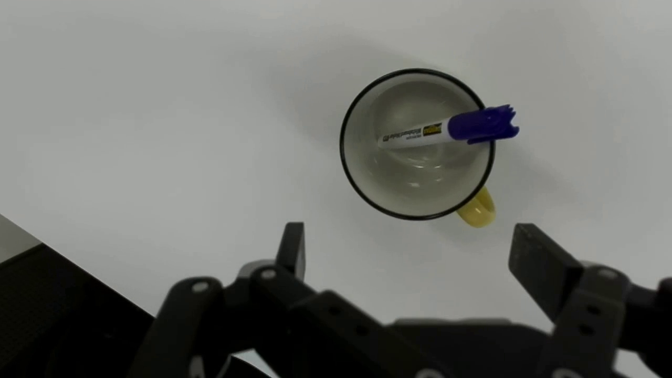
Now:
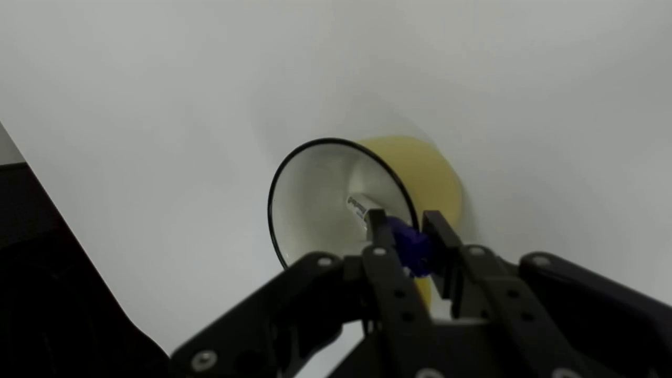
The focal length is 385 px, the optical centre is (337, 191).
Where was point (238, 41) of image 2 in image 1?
[229, 51]
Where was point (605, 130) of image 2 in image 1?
[563, 15]
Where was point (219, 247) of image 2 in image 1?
[267, 241]
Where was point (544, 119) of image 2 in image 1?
[514, 24]
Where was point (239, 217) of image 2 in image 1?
[277, 207]
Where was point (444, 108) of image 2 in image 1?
[431, 44]
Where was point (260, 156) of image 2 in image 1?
[281, 145]
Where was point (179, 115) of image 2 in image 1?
[191, 138]
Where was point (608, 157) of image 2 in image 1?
[573, 35]
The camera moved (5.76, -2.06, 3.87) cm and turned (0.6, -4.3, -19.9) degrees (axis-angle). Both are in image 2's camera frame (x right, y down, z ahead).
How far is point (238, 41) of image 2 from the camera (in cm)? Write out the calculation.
Match in image 1: (229, 51)
Lens distortion: small
Without the rotation = (229, 51) rotated by (-0.6, 4.3, 19.9) degrees = (311, 34)
Shift in x = 311 − 238 = 73 px
Pixels from centre = 311 − 337 = -26 px
Depth = (focal length × move right − pixels from centre × move ahead) / shift = (385 × 5.76 − (-26) × 3.87) / 73 = (2217.6 − (-100.62)) / 73 = 2318.22 / 73 = 31.8 cm
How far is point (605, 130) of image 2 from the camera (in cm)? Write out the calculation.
Match in image 1: (563, 15)
Lens distortion: small
Without the rotation = (563, 15) rotated by (-0.6, 4.3, 19.9) degrees = (652, 107)
Shift in x = 652 − 605 = 47 px
Pixels from centre = 652 − 337 = 315 px
Depth = (focal length × move right − pixels from centre × move ahead) / shift = (385 × 5.76 − 315 × 3.87) / 47 = (2217.6 − 1219.05) / 47 = 998.55 / 47 = 21.2 cm
